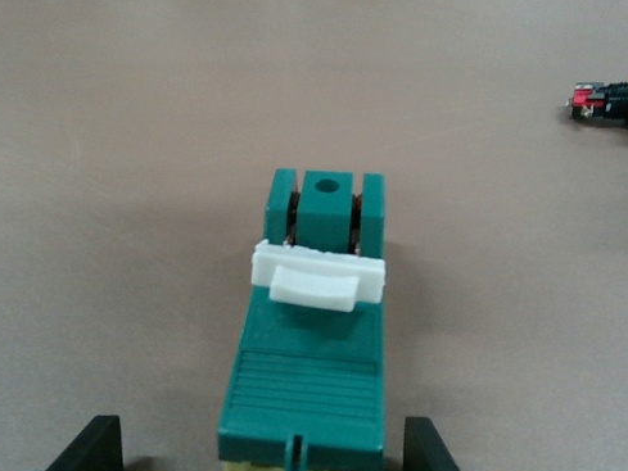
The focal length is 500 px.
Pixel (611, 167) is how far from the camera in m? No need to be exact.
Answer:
0.28 m
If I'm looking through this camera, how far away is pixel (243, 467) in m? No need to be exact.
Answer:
0.13 m
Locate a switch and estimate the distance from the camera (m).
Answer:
(308, 370), 0.14 m
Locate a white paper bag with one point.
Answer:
not found
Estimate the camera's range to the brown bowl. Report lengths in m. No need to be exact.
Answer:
no brown bowl in this image
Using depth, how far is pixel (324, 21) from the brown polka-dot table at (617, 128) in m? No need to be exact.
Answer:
not in this picture
